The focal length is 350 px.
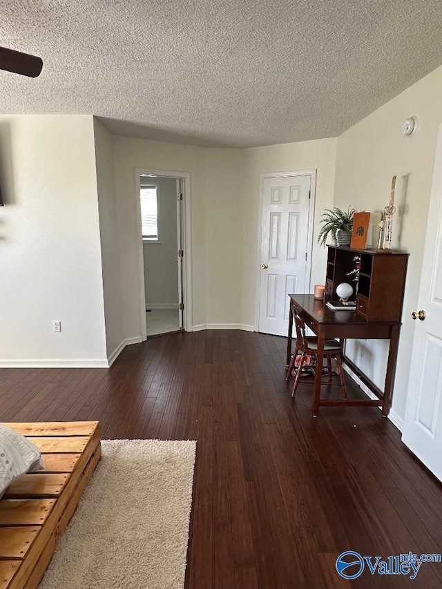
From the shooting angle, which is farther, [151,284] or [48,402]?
[151,284]

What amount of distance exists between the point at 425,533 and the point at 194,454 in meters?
1.28

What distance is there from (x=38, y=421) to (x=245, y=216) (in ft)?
11.0

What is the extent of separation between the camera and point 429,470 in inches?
82.7

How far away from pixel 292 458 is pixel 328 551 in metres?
0.64

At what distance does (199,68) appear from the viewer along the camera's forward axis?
2191mm

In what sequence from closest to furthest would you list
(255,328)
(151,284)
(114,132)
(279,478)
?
(279,478), (114,132), (255,328), (151,284)

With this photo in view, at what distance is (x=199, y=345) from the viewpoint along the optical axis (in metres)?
4.27

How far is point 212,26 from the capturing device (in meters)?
1.73

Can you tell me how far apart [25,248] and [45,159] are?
0.87 meters

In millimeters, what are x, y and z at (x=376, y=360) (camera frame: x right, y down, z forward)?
(1322, 557, 2957)

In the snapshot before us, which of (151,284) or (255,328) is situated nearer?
(255,328)

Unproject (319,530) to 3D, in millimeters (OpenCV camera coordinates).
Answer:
(476, 1142, 1684)

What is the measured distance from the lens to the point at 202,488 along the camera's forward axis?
194cm

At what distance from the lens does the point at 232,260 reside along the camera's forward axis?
190 inches

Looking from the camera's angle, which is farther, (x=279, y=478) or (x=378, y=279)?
(x=378, y=279)

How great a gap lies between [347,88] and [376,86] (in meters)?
0.20

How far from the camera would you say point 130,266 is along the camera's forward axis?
4.24m

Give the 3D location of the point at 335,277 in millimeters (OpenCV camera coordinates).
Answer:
(1073, -156, 3270)

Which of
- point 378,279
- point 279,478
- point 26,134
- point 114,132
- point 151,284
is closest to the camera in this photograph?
point 279,478

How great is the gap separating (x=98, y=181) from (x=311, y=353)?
2.55 m

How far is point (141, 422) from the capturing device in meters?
2.58

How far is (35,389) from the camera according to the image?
10.3 feet
